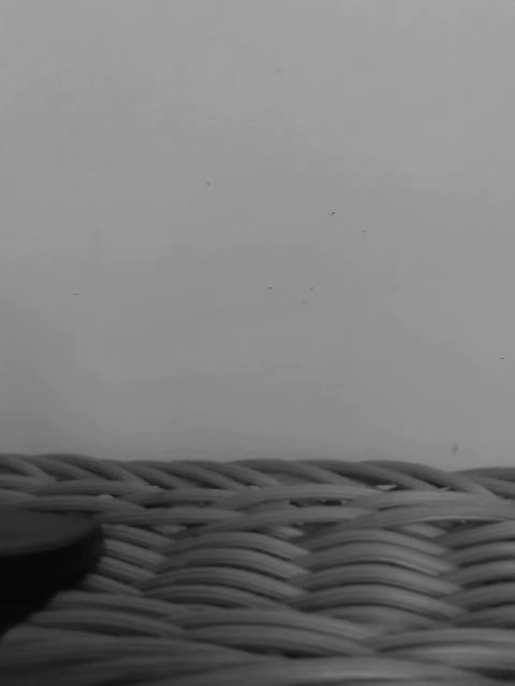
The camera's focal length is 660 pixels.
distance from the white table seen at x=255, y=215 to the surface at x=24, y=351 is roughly 11 centimetres
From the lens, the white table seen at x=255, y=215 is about 24 centimetres away.
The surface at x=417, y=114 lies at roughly 22 centimetres from the camera.
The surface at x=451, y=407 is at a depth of 28 centimetres.
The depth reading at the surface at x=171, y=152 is 23 centimetres.
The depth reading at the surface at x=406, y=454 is 29 centimetres.
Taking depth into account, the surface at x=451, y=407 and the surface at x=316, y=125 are 13 centimetres apart.
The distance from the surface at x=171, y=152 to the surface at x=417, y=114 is 8 centimetres.
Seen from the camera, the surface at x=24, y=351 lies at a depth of 27 centimetres.
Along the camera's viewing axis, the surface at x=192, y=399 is 28 centimetres out.
